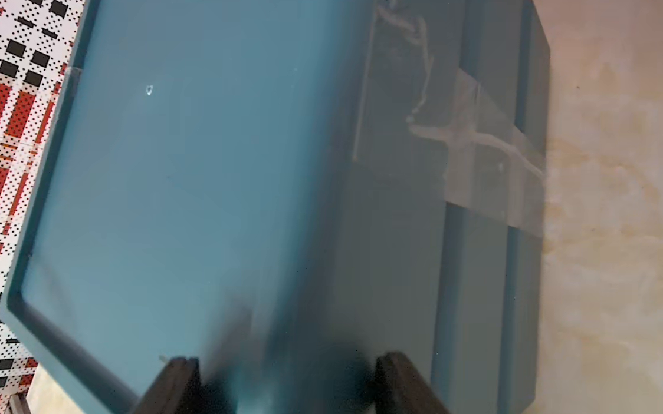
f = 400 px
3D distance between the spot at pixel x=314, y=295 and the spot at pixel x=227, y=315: 1.0 inches
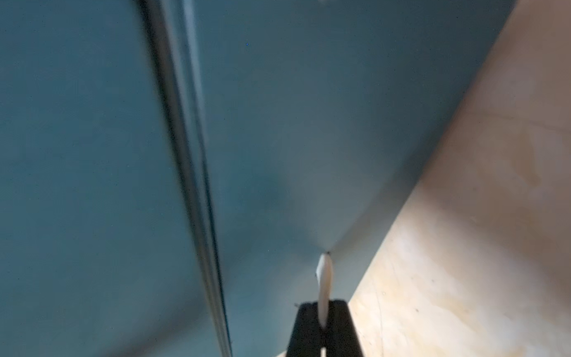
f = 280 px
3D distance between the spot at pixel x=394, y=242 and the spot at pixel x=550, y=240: 2.5 inches
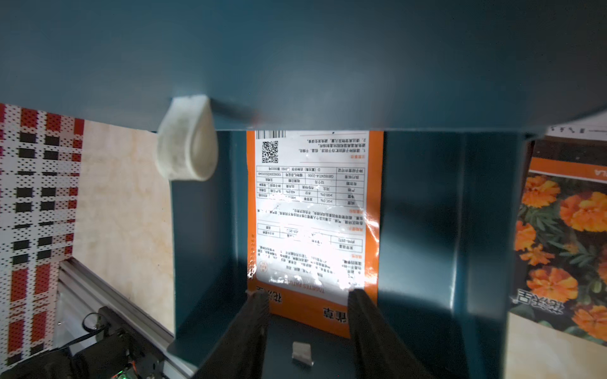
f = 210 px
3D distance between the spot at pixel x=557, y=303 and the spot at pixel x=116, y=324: 24.3 inches
